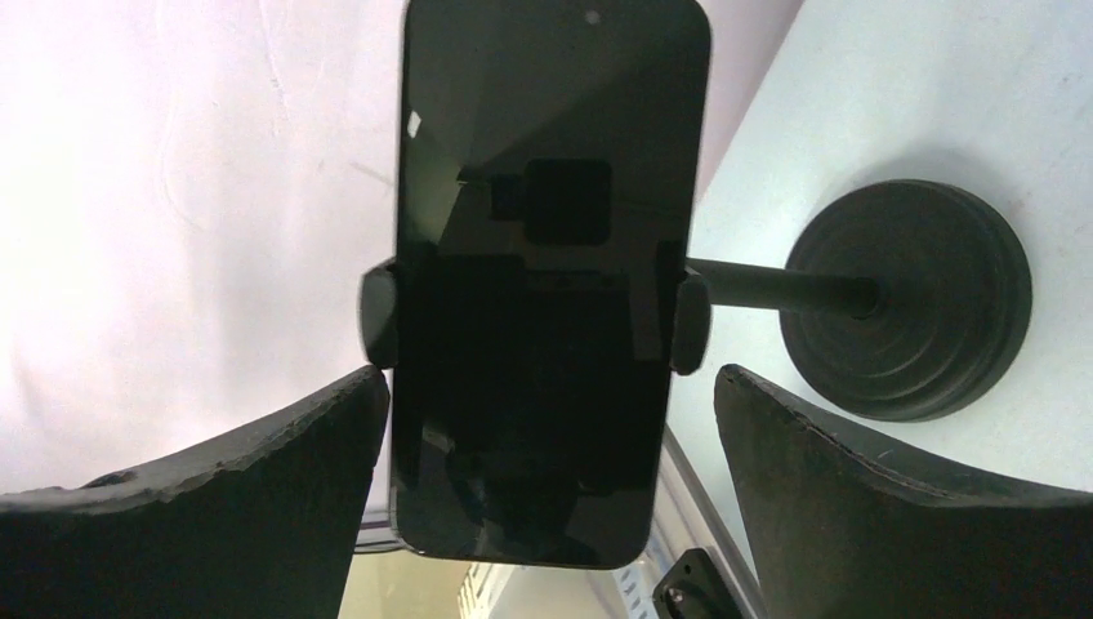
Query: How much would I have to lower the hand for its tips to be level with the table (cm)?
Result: 19.3
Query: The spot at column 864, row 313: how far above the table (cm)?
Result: 2.0
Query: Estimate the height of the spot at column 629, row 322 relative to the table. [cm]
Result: 18.0
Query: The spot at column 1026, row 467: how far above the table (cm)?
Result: 0.0
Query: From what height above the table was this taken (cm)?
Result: 25.5
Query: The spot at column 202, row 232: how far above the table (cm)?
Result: 31.5
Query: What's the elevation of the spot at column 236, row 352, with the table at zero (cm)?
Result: 29.6
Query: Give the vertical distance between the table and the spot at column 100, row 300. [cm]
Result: 37.7
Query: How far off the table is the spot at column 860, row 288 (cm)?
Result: 2.7
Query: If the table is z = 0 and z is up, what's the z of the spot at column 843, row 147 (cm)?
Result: 0.0
